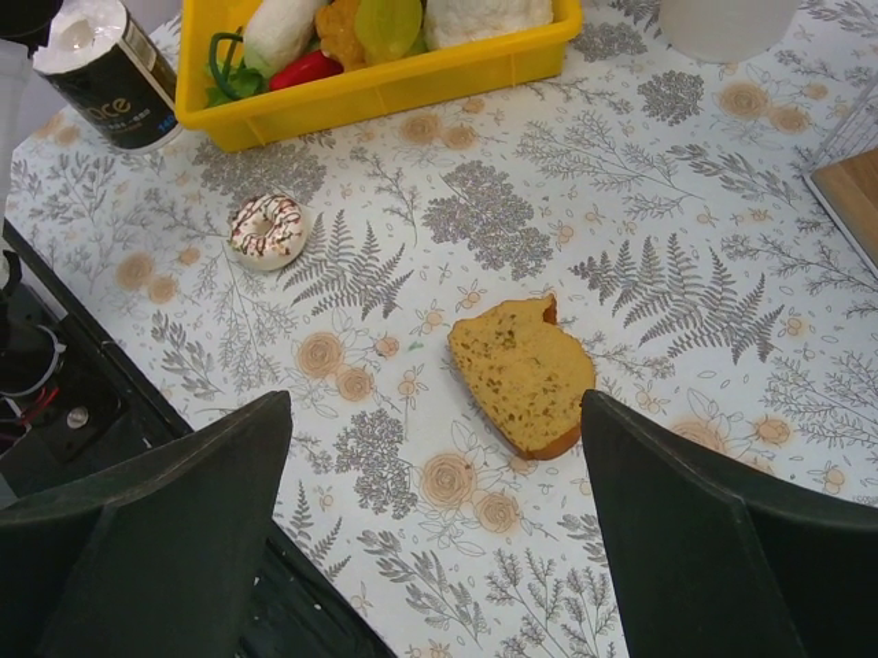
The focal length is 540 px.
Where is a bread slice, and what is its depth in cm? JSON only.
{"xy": [528, 373], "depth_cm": 38.3}
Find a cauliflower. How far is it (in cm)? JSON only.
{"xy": [453, 21], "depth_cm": 46.1}
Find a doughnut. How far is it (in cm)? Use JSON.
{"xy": [269, 229], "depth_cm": 47.1}
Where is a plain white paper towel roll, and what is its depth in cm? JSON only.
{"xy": [711, 30], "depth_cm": 45.6}
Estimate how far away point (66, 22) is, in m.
0.495
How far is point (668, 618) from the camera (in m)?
0.093
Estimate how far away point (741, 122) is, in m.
0.457
